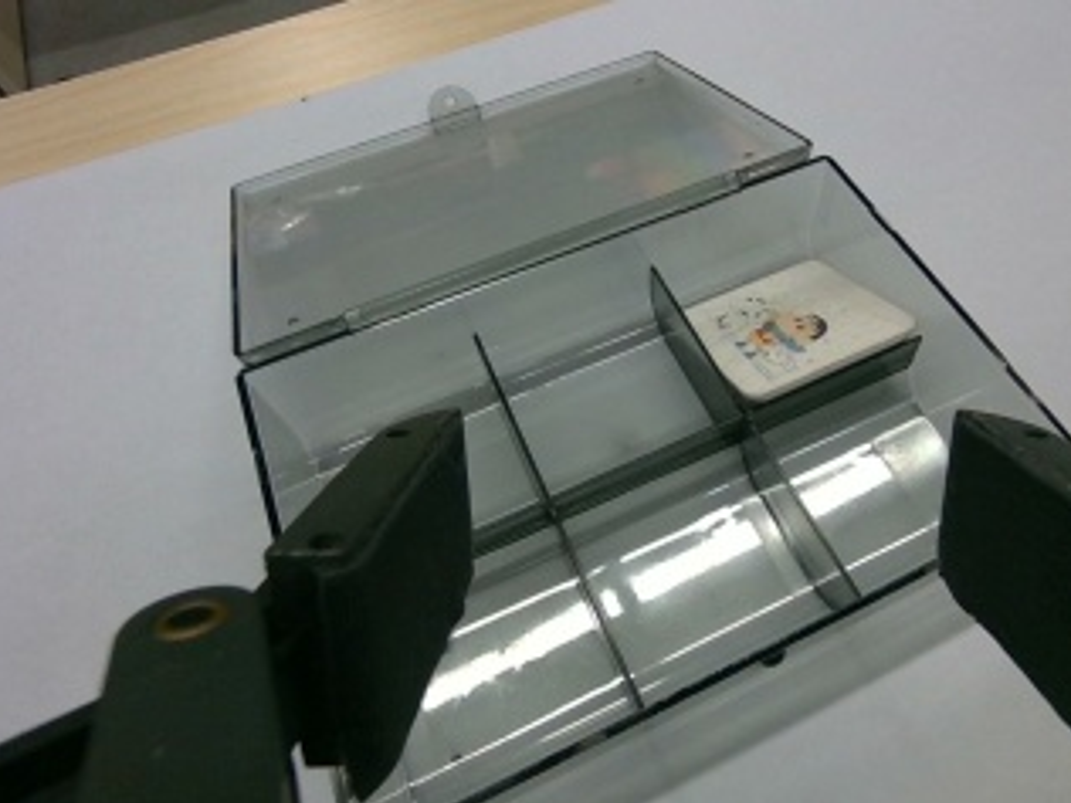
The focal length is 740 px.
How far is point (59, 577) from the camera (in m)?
0.211
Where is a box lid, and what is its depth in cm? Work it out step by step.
Pixel: (411, 215)
Edge pixels: (236, 271), (721, 89)
Size in the image = sqrt((721 - 236)^2 + (271 - 89)^2) = 518 px
Physical size ≈ 18.6 cm
Distance from the camera = focal length * physical size / size in the image = 740 * 18.6 / 518 = 26.6 cm
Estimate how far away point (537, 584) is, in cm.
20.6
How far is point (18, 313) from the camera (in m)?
0.259
